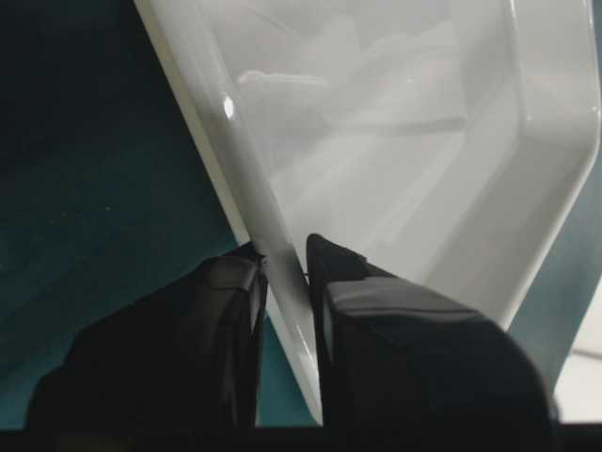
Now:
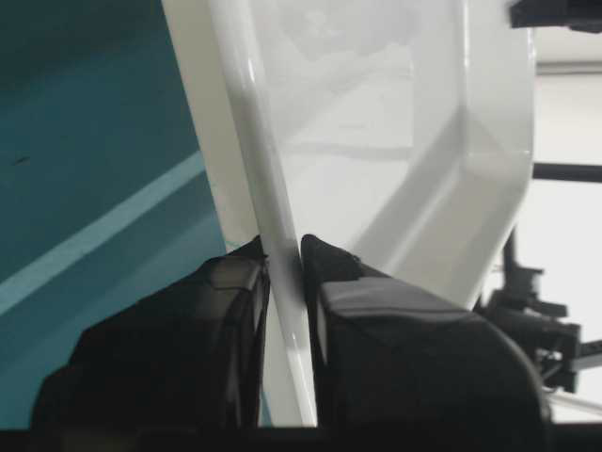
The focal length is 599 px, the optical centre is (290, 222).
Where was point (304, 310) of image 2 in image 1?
moved
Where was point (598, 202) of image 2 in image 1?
out of view
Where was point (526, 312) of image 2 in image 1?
out of view
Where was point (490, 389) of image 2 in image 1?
on the gripper
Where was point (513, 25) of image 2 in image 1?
out of view
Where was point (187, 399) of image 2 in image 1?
on the gripper
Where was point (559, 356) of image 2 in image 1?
out of view
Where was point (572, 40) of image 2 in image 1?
out of view
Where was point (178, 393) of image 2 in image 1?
on the gripper
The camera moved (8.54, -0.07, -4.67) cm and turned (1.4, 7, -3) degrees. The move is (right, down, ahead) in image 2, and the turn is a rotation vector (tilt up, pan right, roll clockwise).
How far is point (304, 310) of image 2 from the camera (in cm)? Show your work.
In image 1: it moved, so can't triangulate
Depth by eye ~ 15.2 cm
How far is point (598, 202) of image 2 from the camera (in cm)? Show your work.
In image 1: out of view, so can't triangulate
Depth by eye ~ 128.4 cm
